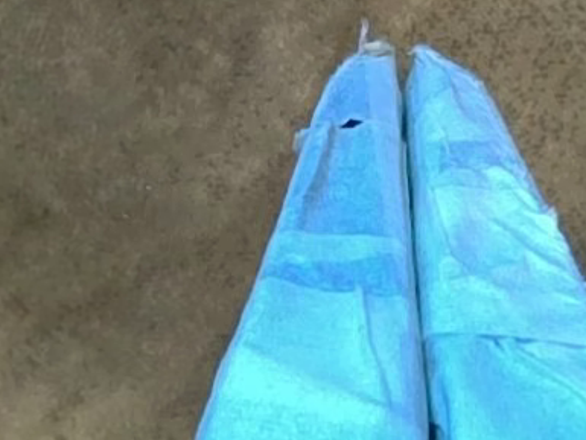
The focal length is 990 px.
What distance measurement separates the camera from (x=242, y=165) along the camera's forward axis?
1.785 ft

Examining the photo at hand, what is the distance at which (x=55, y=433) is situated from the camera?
60.1 cm

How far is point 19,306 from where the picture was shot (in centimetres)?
57.5

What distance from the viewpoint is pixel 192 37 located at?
522mm

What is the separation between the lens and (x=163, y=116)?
21.12 inches

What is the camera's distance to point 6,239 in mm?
562

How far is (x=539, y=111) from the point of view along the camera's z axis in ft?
1.738

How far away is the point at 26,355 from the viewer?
585mm

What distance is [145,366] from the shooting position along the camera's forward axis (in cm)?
58.5
